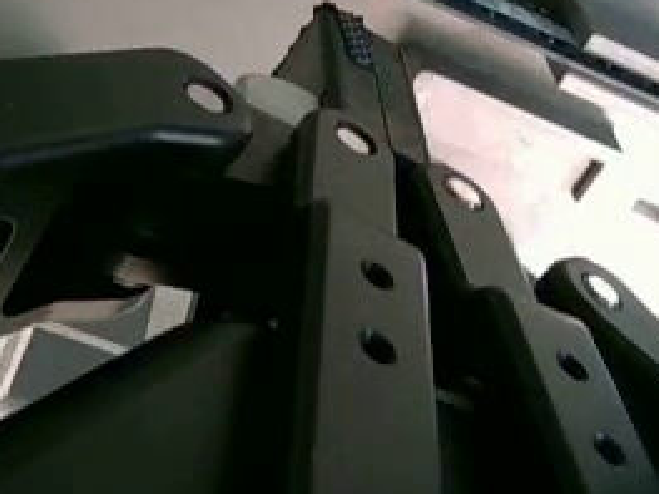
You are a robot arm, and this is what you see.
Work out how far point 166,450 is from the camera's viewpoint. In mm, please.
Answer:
Roughly 77 mm.
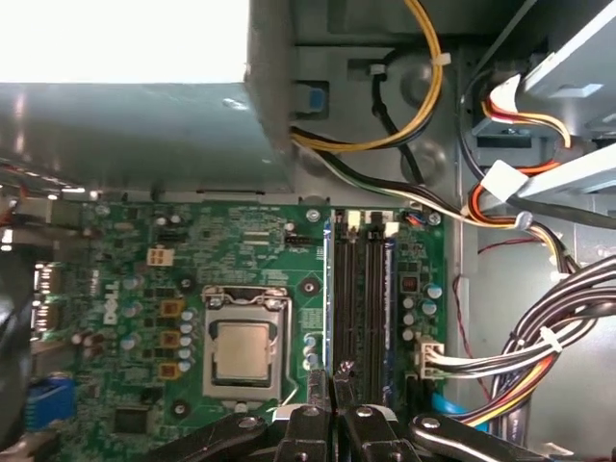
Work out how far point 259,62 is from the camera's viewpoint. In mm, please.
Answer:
Roughly 110 mm.
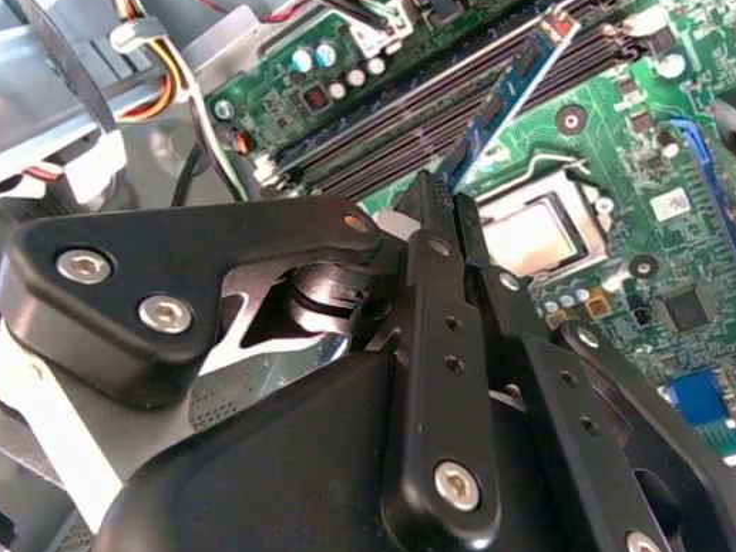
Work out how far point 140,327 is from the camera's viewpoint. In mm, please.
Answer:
Roughly 72 mm.
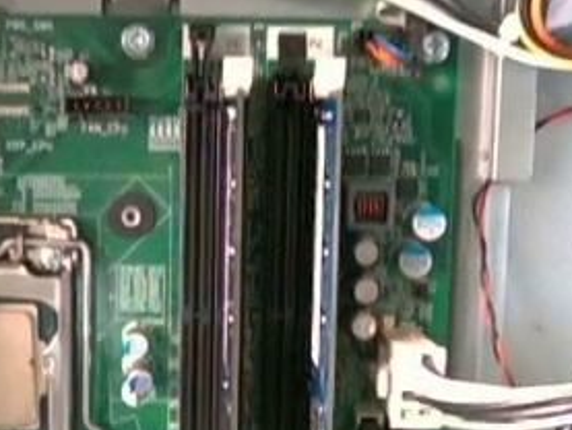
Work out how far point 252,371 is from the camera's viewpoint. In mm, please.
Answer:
Roughly 204 mm.
